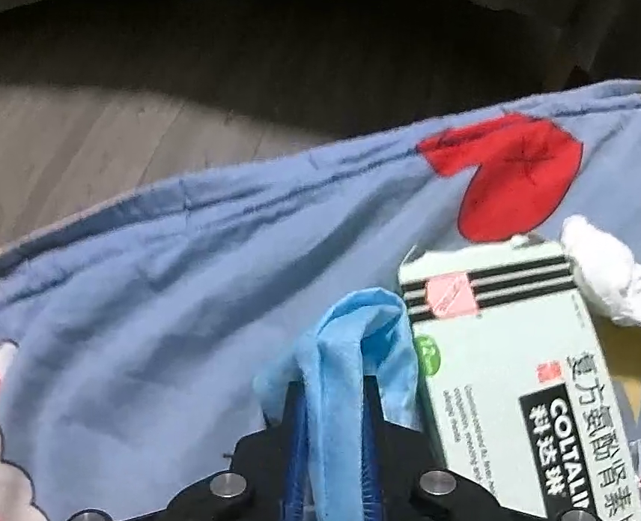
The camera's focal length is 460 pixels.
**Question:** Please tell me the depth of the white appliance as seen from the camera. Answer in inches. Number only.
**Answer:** No white appliance in this image

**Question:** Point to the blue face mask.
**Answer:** (350, 357)

